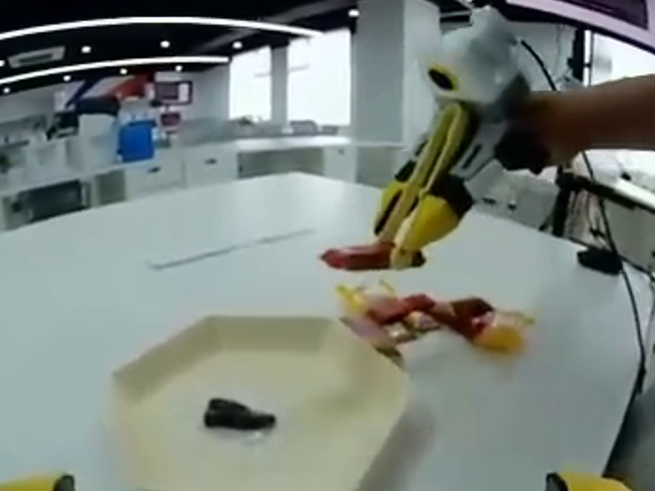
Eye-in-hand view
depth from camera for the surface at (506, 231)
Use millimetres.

It's roughly 812 mm from the lens.

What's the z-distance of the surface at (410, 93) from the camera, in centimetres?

Approximately 426 cm.

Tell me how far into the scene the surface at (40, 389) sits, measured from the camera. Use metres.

0.27 m.

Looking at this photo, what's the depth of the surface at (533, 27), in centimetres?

That's 396 cm.

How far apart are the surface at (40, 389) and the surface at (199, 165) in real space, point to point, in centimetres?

roughly 246 cm

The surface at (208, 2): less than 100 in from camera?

No.

